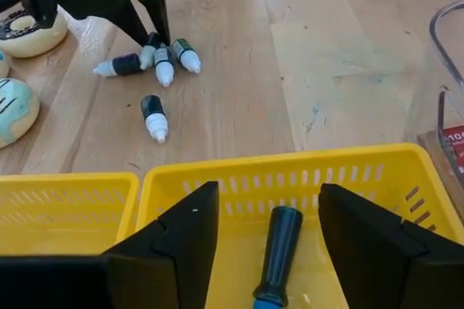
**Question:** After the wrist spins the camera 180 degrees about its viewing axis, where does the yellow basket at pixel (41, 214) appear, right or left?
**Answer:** Right

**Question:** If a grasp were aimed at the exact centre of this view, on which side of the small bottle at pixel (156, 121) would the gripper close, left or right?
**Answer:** Right

